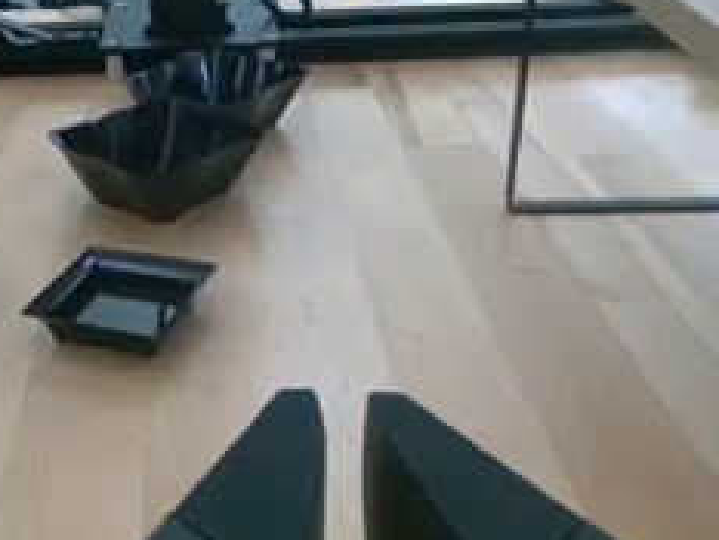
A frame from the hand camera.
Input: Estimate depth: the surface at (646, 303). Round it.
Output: roughly 0.45 m
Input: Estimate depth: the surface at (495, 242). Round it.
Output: roughly 0.49 m
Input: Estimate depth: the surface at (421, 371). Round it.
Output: roughly 0.39 m
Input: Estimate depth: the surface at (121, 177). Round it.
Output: roughly 0.49 m
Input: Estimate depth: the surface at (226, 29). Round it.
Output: roughly 0.57 m
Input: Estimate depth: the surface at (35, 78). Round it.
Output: roughly 0.70 m
